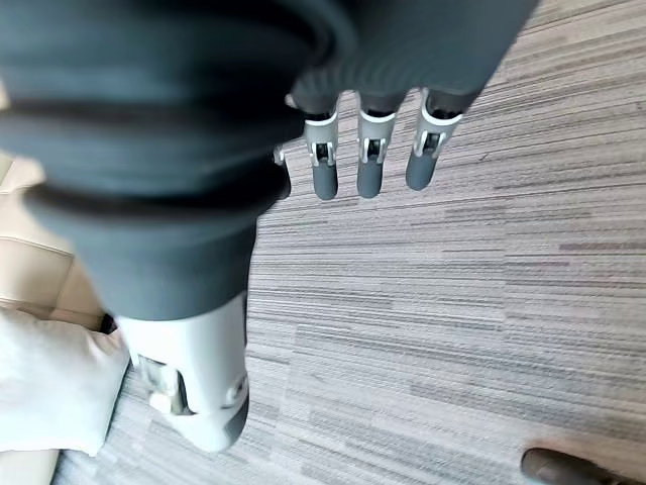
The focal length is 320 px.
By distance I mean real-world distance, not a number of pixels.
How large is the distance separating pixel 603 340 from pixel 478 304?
172 millimetres

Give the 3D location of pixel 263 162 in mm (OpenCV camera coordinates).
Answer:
(-9, -18, 61)

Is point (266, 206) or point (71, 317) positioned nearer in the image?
point (266, 206)

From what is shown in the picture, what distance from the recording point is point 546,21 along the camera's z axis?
65.2 cm

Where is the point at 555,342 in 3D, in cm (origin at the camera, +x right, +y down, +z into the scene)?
(39.0, 13.3, 50.4)

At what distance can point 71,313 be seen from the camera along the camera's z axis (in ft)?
3.464

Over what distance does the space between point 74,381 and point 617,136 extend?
1.381m

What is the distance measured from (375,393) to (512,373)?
23.8cm

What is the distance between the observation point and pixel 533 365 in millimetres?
511

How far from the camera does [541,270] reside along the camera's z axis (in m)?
0.542

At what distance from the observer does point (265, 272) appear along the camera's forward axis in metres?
0.867

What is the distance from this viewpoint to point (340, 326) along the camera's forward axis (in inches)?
27.82

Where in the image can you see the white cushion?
[46,390]

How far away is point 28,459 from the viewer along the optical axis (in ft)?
3.102

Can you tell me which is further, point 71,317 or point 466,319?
point 71,317

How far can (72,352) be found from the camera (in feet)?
3.063

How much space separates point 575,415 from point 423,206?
1.417ft

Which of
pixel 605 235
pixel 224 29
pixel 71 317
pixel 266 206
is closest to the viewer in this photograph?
pixel 224 29
